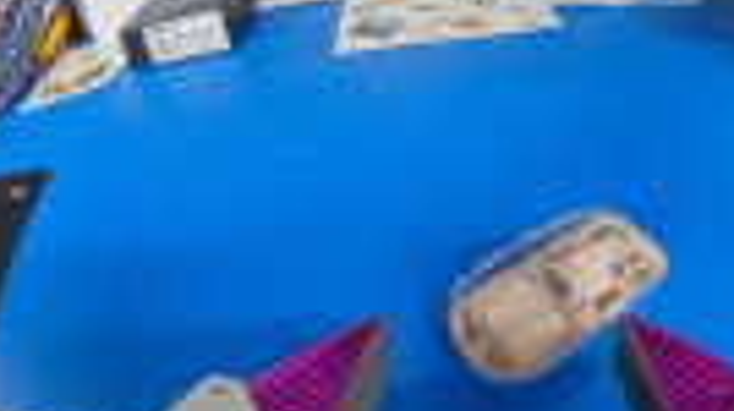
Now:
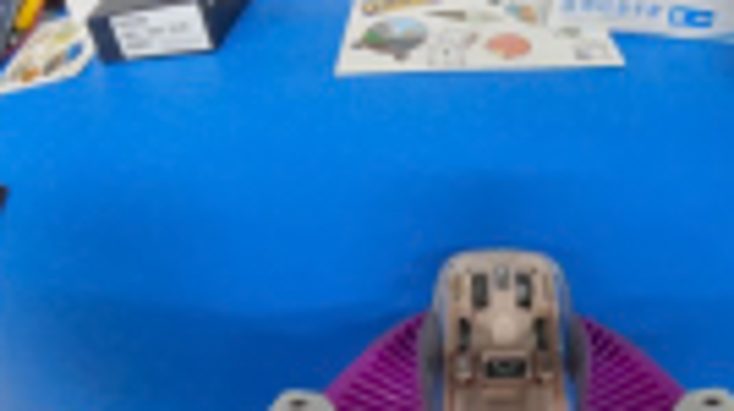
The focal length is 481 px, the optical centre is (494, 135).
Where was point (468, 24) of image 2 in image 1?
[436, 12]
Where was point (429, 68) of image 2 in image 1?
[406, 43]
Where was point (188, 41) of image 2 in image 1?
[212, 43]
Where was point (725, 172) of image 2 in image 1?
[646, 89]
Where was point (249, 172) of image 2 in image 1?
[271, 122]
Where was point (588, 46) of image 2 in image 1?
[533, 17]
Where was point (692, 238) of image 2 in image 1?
[617, 131]
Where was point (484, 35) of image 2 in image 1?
[449, 18]
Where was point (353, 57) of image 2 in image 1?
[346, 43]
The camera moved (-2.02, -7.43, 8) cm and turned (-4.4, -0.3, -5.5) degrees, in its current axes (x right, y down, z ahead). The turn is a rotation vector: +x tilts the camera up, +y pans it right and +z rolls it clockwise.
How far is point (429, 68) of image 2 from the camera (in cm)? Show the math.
Match in image 1: (406, 43)
Lens distortion: small
Corrected for the turn = (406, 43) rotated by (4.4, 0.3, 5.5) degrees = (418, -4)
Shift in y = -4 - 68 = -72 px
Pixels from centre = -4 - 135 = -139 px
Depth = (focal length * move down - pixels from centre * move ahead) / shift = (481 * (-7.43) - (-139) * 8) / (-72) = (-3573.83 - (-1112)) / (-72) = -2461.83 / (-72) = 34.2 cm
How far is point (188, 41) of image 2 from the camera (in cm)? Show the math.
Match in image 1: (212, 43)
Lens distortion: too large to triangulate
Depth ~ 33.4 cm
